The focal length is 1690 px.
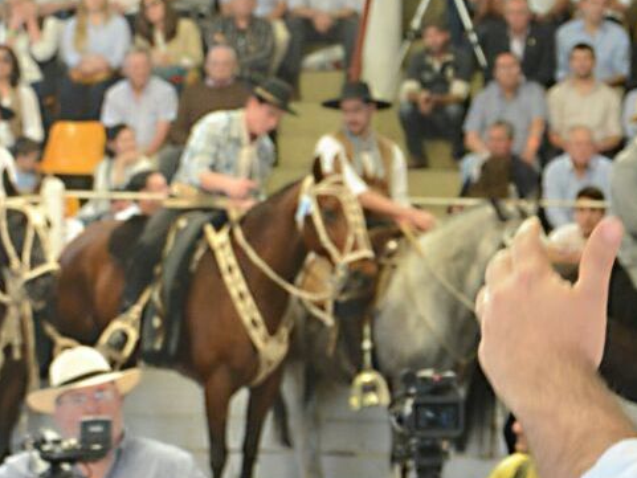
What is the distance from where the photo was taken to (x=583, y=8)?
12.2 metres

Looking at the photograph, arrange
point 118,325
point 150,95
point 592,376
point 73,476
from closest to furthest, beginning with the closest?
point 592,376 → point 73,476 → point 118,325 → point 150,95

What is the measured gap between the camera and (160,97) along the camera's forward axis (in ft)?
38.6

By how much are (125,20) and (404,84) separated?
2.10 m

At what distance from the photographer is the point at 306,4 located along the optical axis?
42.4ft

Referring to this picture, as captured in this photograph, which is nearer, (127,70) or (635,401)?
(635,401)

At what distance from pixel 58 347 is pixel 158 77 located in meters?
3.35

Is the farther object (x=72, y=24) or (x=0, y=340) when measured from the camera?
(x=72, y=24)

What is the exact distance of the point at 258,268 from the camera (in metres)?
8.80

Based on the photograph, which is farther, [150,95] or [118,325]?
[150,95]

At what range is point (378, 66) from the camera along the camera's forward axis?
12351 mm

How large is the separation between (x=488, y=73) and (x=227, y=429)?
3.93m

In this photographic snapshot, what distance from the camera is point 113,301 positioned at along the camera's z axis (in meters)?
9.18

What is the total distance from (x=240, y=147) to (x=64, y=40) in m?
3.45

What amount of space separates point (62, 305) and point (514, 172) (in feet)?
10.7

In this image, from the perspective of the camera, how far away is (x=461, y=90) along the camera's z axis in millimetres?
11975

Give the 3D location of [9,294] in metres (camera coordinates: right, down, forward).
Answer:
(-1.60, 0.29, 9.06)

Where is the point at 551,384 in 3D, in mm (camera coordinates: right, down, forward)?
(176, 110, 1267)

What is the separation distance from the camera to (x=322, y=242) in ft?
27.8

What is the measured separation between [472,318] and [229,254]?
1294 mm

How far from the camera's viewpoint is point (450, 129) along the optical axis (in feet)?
39.1

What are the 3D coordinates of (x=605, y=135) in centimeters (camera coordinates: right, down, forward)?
(192, -70, 1125)

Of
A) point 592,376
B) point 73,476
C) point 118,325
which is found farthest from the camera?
point 118,325
